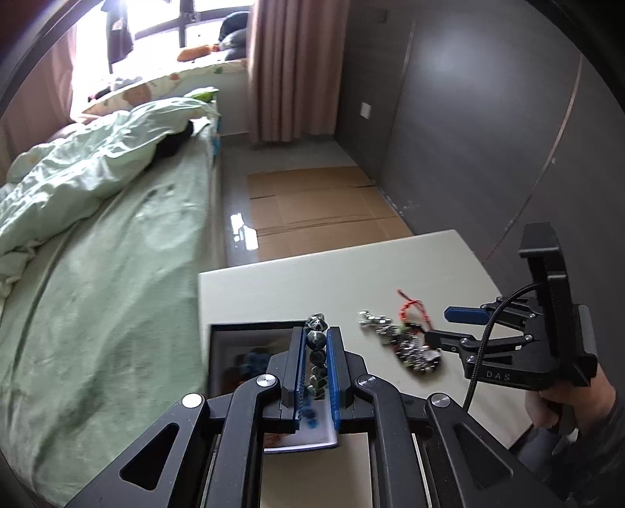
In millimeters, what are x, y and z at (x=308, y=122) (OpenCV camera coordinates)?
(-40, -1024, 1434)

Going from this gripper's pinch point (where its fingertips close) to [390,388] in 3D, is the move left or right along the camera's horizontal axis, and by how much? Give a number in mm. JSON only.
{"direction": "right", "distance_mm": 26}

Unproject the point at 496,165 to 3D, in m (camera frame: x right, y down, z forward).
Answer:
(0.559, -0.324, 0.528)

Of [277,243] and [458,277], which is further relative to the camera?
[277,243]

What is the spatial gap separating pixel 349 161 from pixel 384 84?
1.938 ft

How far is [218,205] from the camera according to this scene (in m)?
0.808

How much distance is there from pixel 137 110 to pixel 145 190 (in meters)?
0.574

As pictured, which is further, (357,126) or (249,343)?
(357,126)

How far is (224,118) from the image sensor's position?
4.256 feet

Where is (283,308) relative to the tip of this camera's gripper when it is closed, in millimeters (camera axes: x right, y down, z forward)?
(-36, 9, 154)

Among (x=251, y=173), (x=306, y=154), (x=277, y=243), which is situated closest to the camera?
(x=277, y=243)

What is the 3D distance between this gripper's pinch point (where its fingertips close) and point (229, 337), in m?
0.120

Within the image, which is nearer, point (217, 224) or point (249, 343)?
point (249, 343)

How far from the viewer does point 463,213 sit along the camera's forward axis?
0.721m

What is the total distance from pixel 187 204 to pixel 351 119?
1.317 m

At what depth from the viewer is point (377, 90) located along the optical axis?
0.962 m

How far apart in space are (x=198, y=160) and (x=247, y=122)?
1121mm

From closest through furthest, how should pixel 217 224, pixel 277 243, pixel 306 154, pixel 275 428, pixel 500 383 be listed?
1. pixel 275 428
2. pixel 500 383
3. pixel 217 224
4. pixel 277 243
5. pixel 306 154

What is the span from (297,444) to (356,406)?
165mm

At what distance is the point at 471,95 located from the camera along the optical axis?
501mm

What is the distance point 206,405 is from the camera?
0.063m

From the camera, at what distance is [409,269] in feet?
1.095

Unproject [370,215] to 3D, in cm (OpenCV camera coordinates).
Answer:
(26.7, -26.8, 110.1)

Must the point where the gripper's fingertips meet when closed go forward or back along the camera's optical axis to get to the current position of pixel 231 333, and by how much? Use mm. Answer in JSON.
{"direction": "forward", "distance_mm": 82}

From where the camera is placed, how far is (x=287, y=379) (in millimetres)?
79

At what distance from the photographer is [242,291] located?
29.2 centimetres

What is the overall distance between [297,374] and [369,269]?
26.2 centimetres
